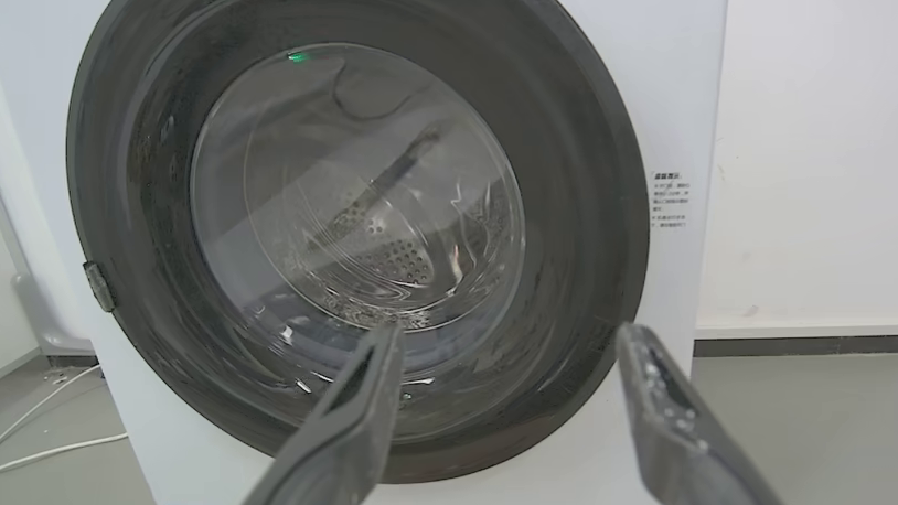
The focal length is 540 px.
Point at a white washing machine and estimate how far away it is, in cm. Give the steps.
Position in the image: (365, 115)
Endpoints: (62, 251), (701, 251)
Apparent size = 701 − 62 = 639 px
Real size ≈ 59.0 cm
Distance from the camera = focal length × real size ÷ apparent size = 540 × 59.0 ÷ 639 = 49.9 cm
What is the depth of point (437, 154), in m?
0.476
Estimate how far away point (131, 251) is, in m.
0.483
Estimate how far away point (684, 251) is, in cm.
46.8
